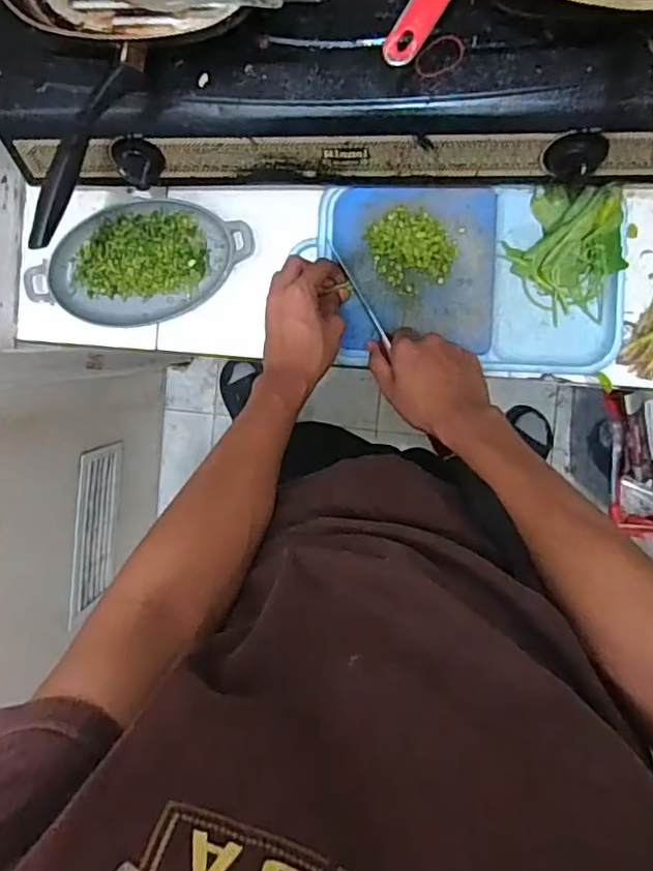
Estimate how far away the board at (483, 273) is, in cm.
65.4
